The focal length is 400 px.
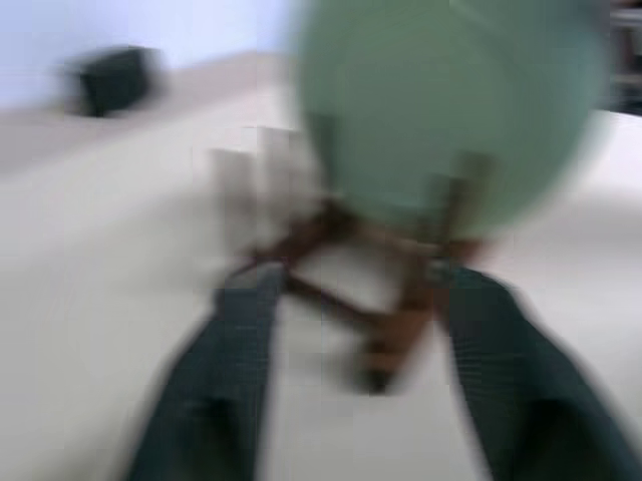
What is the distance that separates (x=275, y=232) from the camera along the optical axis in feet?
0.982

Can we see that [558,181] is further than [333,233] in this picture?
No

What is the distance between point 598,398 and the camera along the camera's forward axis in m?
0.064

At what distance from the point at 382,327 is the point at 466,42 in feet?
0.480

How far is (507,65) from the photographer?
0.613 feet

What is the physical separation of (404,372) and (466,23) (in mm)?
173

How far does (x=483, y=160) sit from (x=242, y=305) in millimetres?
170

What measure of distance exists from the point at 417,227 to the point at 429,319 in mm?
59

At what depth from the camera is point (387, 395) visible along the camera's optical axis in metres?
0.190

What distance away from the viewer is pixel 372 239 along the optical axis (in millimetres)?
300

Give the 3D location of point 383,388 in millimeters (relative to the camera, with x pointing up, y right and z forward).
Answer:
(-70, 30, 189)

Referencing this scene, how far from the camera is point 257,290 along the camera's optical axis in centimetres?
8.4

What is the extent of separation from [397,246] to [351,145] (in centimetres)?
8.8

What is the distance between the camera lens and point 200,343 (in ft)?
0.228

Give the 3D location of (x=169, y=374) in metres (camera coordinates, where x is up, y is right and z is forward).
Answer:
(-0.022, -0.025, 0.066)

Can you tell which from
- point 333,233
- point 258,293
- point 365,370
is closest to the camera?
point 258,293

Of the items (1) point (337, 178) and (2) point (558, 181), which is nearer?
(2) point (558, 181)

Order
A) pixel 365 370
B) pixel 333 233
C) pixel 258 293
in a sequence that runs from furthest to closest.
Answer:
1. pixel 333 233
2. pixel 365 370
3. pixel 258 293

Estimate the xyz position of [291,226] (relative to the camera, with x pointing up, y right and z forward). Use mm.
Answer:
(11, -20, 281)

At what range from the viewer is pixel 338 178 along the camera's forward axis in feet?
0.852

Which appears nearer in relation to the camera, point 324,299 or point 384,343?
point 384,343

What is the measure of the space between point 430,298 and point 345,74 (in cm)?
13.8

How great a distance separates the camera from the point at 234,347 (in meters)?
0.070
